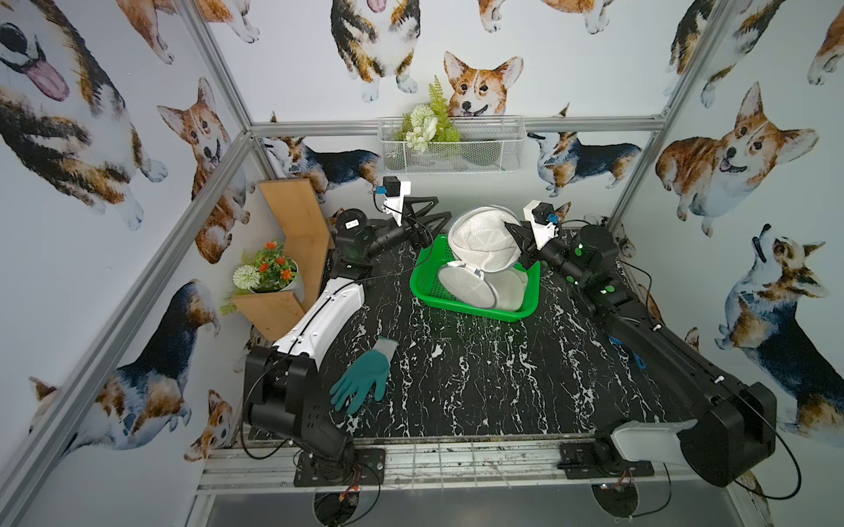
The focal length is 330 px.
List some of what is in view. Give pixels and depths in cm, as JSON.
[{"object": "green work glove", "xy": [368, 367], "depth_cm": 91.1}, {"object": "wooden shelf", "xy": [297, 211], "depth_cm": 105.0}, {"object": "white artificial flowers with fern", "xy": [425, 124], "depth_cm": 80.6}]
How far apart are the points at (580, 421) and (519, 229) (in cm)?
52.2
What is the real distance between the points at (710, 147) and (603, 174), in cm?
30.6
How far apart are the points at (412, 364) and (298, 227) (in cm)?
60.8
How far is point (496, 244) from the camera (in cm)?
71.3
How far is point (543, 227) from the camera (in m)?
0.596
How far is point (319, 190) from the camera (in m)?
1.130
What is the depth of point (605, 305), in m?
0.552
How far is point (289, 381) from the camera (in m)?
0.436
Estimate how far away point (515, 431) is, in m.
0.806
